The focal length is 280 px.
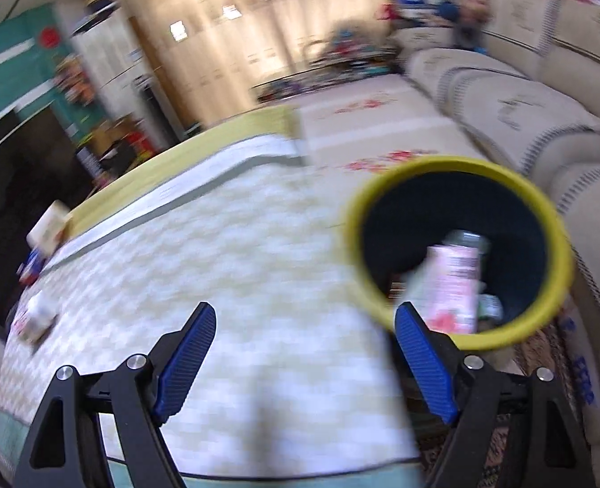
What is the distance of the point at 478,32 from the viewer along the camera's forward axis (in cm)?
114.9

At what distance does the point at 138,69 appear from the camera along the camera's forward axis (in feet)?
6.090

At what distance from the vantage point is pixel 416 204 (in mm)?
315

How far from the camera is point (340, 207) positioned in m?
1.007

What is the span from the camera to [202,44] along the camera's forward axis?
2079 millimetres

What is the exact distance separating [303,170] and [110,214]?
0.328m

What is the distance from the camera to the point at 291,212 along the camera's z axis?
23.2 cm

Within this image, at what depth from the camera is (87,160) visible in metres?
1.589

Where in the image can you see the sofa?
[530,108]

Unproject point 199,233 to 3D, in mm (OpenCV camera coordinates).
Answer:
(-98, -10, 255)

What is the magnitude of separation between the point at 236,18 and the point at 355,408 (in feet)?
9.799

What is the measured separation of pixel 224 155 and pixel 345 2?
267.0 cm

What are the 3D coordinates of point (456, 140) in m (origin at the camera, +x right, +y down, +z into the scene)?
(0.737, -0.487, 1.080)

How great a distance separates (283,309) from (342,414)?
76 mm

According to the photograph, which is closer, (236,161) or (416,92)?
(236,161)

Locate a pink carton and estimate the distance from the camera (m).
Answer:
(452, 287), 0.257 m

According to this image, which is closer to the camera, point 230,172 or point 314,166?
point 230,172

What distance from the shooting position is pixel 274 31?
2097 millimetres

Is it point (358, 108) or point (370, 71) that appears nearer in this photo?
point (358, 108)

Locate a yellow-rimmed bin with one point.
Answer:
(561, 229)
